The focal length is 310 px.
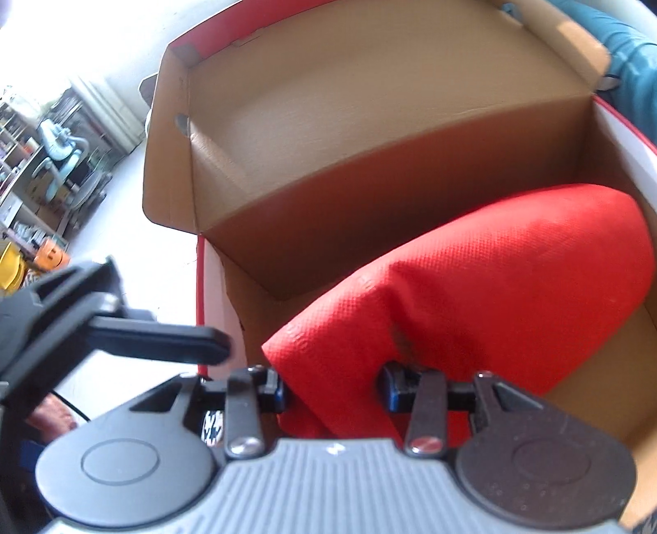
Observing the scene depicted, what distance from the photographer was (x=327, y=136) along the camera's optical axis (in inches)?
6.60

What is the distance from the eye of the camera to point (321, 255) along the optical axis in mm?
217

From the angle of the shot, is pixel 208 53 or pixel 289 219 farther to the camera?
pixel 208 53

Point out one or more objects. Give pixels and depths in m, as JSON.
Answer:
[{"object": "open cardboard box", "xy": [370, 136], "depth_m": 0.161}, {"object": "rolled red shopping bag", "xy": [513, 279], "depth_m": 0.118}]

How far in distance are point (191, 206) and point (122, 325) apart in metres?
0.12

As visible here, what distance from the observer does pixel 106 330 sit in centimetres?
8.0

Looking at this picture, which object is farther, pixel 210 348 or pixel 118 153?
pixel 118 153

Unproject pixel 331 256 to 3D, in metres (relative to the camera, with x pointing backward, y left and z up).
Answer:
(-0.221, 0.003, 0.021)

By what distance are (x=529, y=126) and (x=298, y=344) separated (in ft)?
0.64

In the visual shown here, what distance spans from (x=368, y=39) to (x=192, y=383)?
0.26 m

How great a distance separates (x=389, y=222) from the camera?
20.4 cm

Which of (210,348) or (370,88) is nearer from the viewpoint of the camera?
(210,348)

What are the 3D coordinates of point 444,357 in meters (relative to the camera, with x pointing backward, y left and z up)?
(-0.130, -0.049, -0.032)

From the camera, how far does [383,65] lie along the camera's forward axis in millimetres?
174

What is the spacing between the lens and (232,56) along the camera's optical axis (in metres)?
0.22

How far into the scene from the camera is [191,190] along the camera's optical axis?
0.601 feet

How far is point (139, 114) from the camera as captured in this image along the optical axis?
8.745 feet

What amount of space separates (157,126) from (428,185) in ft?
0.64
